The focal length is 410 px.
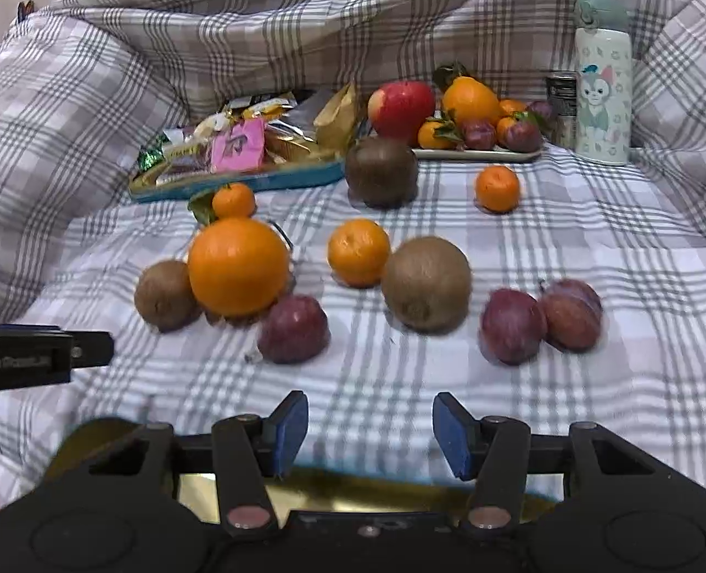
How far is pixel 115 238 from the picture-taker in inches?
17.11

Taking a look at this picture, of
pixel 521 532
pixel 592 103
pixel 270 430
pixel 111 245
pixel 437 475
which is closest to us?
pixel 521 532

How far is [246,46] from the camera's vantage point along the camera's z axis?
46.6cm

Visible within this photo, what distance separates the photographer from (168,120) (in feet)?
1.863

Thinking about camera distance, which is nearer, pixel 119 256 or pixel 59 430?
pixel 59 430

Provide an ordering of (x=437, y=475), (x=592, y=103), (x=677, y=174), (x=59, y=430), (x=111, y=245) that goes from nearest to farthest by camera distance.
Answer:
(x=437, y=475), (x=59, y=430), (x=677, y=174), (x=592, y=103), (x=111, y=245)

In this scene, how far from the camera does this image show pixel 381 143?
0.345m

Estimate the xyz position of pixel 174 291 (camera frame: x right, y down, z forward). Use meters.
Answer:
(-0.129, 0.003, 0.278)

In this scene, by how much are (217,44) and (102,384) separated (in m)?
0.448

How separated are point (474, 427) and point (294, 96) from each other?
21.72 inches

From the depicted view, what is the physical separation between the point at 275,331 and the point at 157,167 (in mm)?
357

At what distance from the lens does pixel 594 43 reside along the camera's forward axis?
12.28 inches

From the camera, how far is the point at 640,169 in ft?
1.177

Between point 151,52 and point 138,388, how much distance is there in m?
0.529

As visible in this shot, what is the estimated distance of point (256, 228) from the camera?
27.0 centimetres

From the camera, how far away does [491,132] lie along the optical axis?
1.280 ft

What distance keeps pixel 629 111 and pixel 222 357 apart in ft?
1.511

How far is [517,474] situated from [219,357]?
0.235m

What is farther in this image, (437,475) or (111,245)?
(111,245)

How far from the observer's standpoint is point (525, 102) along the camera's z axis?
0.465m

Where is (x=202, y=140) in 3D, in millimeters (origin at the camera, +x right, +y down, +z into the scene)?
(-190, -184, 470)

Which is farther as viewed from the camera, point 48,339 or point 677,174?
point 677,174

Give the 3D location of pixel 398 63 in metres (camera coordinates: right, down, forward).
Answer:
(0.055, -0.288, 0.473)
